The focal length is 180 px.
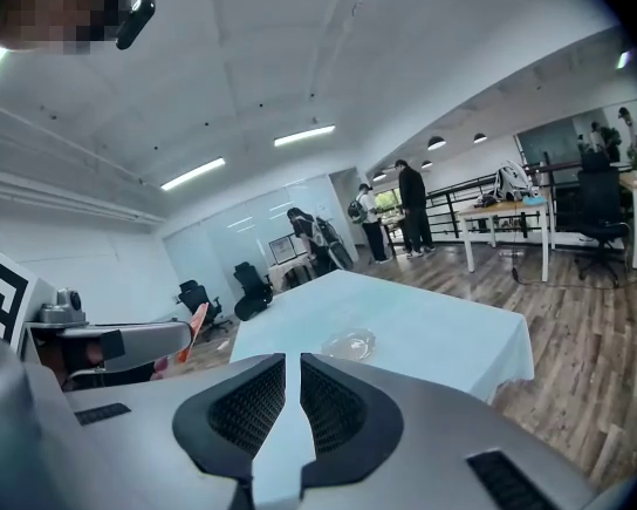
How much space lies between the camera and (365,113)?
10.508 feet

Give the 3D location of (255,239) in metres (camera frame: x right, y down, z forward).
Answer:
(-1.316, -0.330, 3.573)

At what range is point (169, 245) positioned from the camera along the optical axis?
3031 mm

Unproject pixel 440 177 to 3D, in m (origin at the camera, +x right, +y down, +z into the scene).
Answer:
(3.178, -1.996, 3.983)

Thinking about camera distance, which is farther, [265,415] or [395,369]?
[395,369]

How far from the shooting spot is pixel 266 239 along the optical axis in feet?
11.934

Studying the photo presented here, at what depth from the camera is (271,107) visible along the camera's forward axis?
2.579 meters

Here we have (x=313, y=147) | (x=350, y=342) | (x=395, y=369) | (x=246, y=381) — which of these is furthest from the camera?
(x=313, y=147)

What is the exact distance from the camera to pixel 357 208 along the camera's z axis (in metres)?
3.195

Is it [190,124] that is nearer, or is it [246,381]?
[246,381]

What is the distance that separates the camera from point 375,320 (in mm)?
569

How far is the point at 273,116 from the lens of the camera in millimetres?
2788

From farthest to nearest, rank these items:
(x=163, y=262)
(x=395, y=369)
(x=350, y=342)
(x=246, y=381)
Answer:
(x=163, y=262) → (x=350, y=342) → (x=395, y=369) → (x=246, y=381)

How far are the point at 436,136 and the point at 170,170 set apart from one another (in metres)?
5.935

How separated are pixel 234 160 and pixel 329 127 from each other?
6.851 feet

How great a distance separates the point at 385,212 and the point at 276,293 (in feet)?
10.158

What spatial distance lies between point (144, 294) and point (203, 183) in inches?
98.76

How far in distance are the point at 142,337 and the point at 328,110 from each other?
14.368ft

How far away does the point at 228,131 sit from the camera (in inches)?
103.83

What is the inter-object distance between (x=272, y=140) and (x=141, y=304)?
4008mm

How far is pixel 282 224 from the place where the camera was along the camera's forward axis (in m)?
3.745

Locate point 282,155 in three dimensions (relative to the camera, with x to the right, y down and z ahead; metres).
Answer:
(-0.767, -2.264, 3.671)

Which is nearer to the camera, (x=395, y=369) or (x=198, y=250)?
(x=395, y=369)
